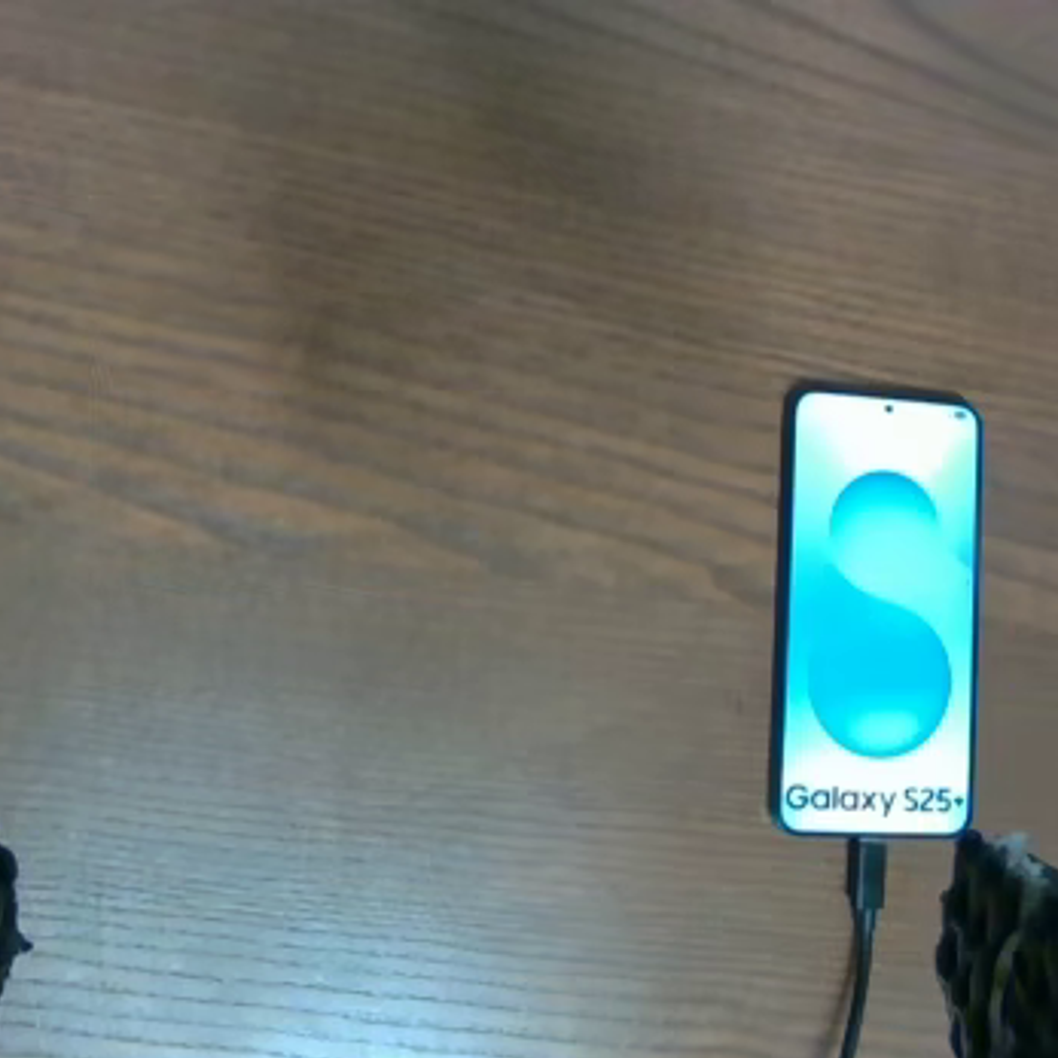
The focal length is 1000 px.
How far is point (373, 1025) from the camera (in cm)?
32.0
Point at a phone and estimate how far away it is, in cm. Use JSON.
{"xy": [882, 443], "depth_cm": 35.5}
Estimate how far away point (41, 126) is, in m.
0.317
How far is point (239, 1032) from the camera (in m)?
0.312
